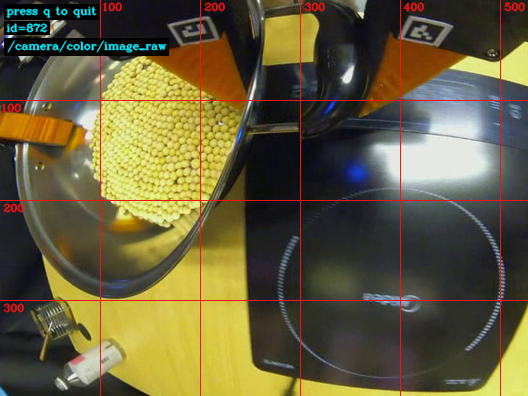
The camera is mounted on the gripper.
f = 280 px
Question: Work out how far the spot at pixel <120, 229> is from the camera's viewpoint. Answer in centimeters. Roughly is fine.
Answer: 24 cm

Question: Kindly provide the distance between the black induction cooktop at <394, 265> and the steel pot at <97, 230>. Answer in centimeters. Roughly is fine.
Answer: 27 cm

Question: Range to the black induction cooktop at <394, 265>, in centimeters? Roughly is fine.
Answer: 20 cm

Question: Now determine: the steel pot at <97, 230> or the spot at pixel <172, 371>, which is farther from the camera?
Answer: The spot at pixel <172, 371>

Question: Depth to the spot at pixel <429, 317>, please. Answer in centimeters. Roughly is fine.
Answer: 19 cm

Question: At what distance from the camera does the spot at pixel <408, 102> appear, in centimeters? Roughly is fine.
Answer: 18 cm

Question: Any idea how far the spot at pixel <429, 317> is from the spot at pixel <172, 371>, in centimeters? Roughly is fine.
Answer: 44 cm

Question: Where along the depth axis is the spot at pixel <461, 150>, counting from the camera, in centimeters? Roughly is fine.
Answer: 17 cm

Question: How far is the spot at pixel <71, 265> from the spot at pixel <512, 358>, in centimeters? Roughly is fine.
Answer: 49 cm

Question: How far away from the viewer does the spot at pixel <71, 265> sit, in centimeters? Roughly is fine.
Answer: 19 cm

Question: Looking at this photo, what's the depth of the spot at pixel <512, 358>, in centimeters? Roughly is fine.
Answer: 18 cm

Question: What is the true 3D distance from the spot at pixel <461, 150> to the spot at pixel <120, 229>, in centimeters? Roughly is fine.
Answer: 30 cm

